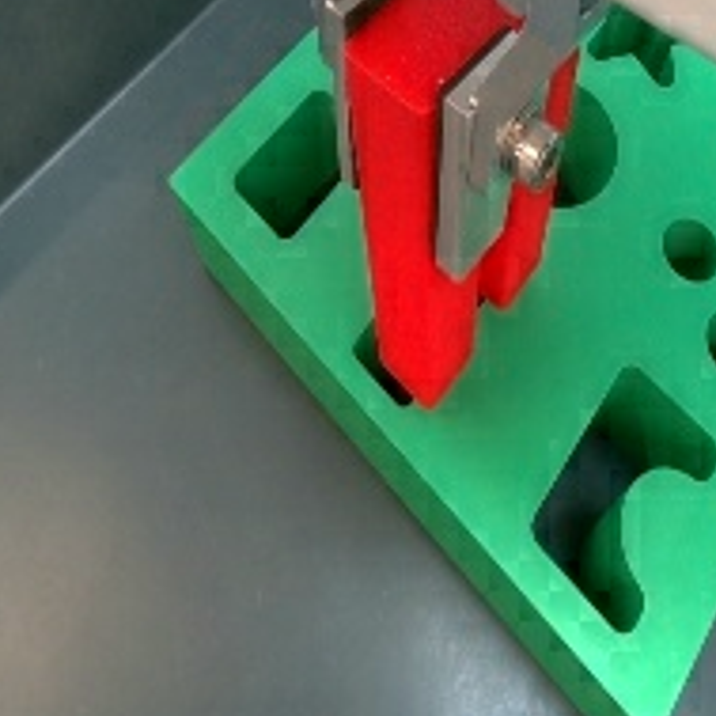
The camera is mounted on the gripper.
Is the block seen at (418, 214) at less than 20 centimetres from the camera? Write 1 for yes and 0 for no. 1
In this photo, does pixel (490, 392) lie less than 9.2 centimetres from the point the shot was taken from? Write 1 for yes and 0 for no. 0
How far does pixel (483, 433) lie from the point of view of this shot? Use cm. 20
